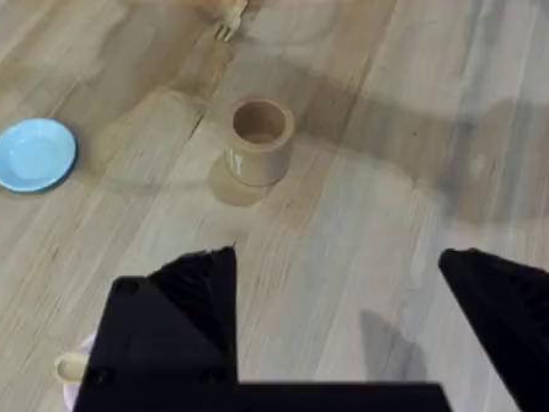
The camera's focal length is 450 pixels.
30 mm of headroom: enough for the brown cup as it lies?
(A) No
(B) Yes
(A) No

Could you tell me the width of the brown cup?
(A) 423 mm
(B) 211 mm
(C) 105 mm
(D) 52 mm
(D) 52 mm

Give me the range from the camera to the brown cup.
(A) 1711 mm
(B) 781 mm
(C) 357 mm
(C) 357 mm

